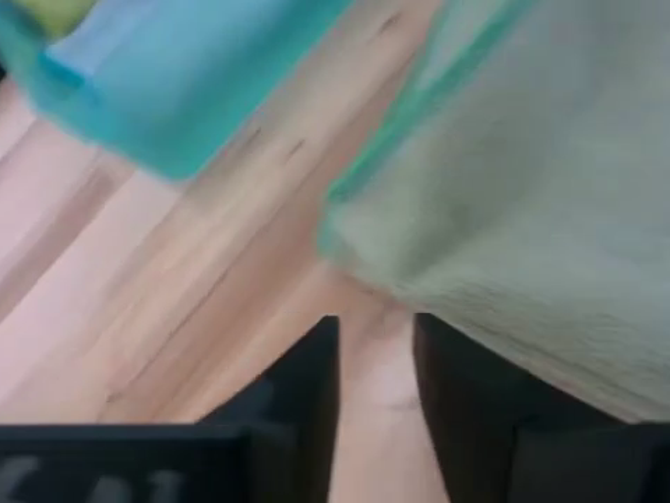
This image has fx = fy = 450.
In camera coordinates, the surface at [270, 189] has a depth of 19.9 cm.
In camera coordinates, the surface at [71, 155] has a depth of 27.8 cm.
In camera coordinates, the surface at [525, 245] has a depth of 14.1 cm.
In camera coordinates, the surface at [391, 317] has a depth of 15.3 cm.
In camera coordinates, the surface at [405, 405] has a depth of 14.0 cm.
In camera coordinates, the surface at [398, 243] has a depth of 15.9 cm.
